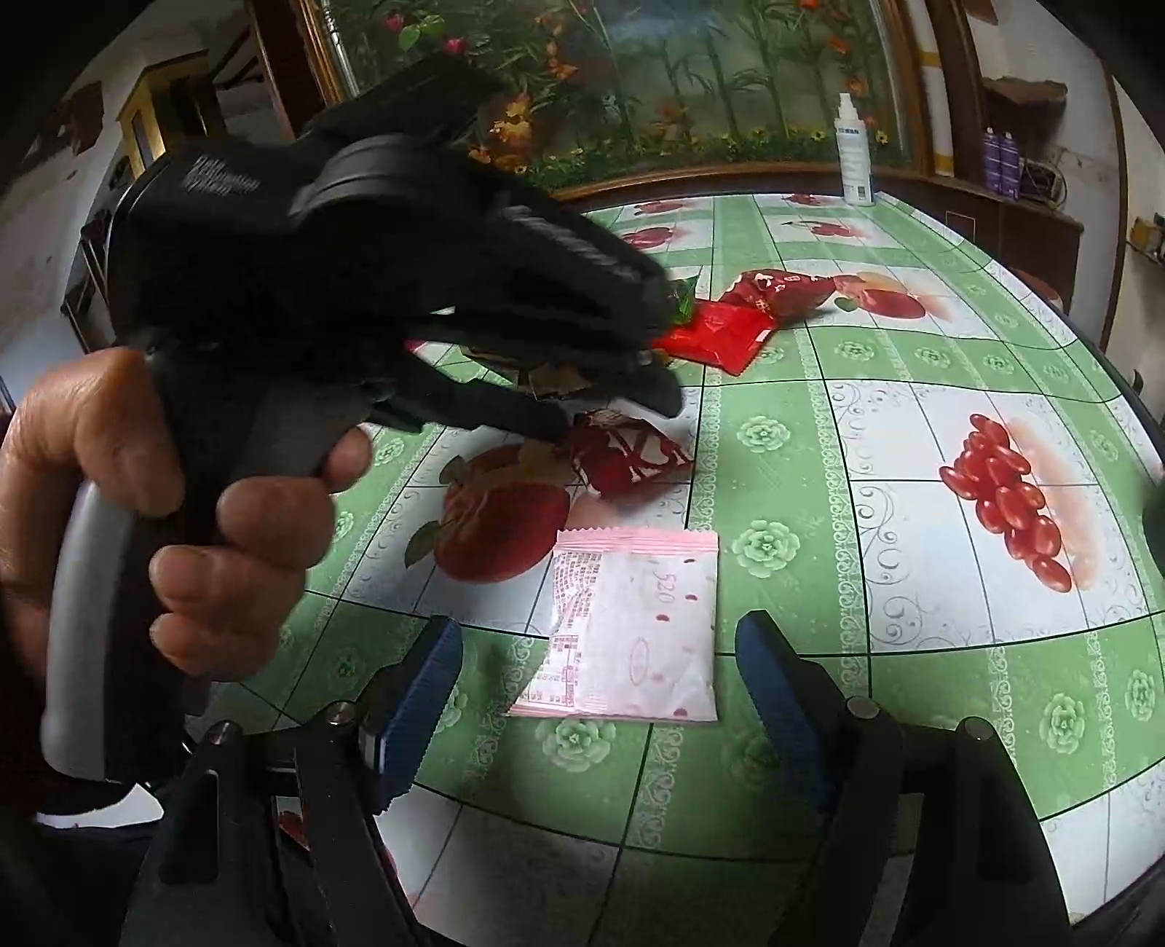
If something is placed just left of the white bottle @ x=855, y=179 in the picture, is it on the side of the white bottle @ x=855, y=179 that faces the red snack packet @ x=617, y=452?
Yes.

Suppose a light puff of air blows the red snack packet @ x=617, y=452 slightly toward the camera's left. Do the red snack packet @ x=617, y=452 and the white bottle @ x=855, y=179 end up closer together or further apart?
Further apart.

Which statement about distance from the camera is true: the red snack packet @ x=617, y=452 is nearer or the white bottle @ x=855, y=179 is nearer?
The red snack packet is nearer.

If a torch held at the camera lights two identical objects, which ends up lit more weakly, the red snack packet @ x=617, y=452 or the white bottle @ x=855, y=179?
The white bottle.

